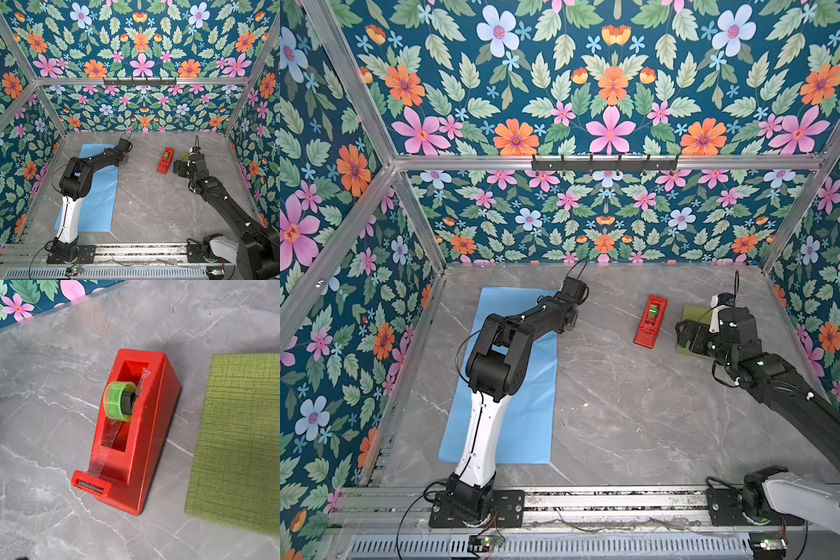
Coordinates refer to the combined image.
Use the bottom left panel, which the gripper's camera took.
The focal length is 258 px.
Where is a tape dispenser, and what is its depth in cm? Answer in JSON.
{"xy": [131, 435], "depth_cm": 24.8}
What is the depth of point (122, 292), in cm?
42.7
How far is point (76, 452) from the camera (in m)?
0.336
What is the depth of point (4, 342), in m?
0.493
